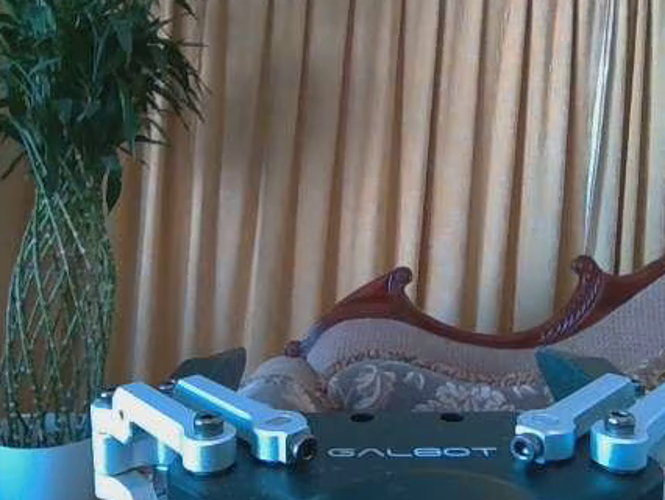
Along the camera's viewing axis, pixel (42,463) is 1.81 m out.
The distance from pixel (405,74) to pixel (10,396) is 1.76 m.
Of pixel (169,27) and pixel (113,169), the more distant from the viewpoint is pixel (169,27).
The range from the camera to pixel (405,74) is 2.41 m.
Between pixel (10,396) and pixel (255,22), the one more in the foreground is pixel (10,396).
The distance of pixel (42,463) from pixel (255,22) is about 1.73 m.
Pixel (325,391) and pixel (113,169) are 0.93 m apart.
